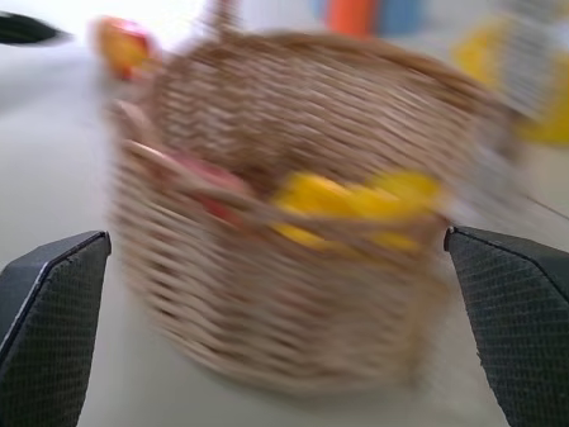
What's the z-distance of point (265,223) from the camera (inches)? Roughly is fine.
6 in

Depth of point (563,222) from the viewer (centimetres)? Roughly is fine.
33 cm

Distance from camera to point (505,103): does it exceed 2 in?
yes

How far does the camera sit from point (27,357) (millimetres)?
61 mm

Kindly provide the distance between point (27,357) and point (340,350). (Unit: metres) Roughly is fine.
0.14 m

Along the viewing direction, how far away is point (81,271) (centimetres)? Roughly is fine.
8 cm

